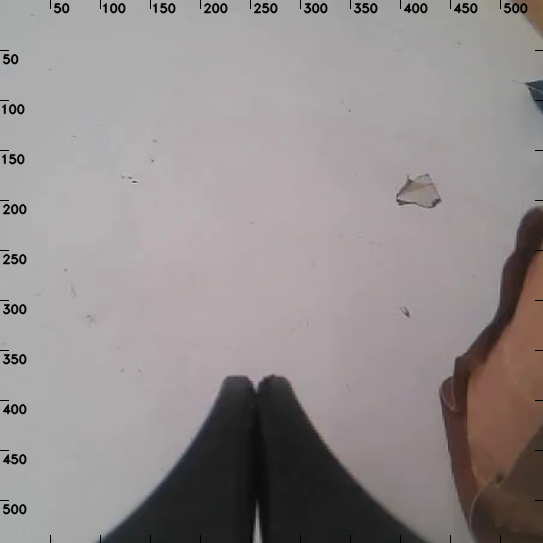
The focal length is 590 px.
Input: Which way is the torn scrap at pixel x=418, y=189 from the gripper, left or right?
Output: right
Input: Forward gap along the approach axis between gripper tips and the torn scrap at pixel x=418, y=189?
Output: about 186 millimetres
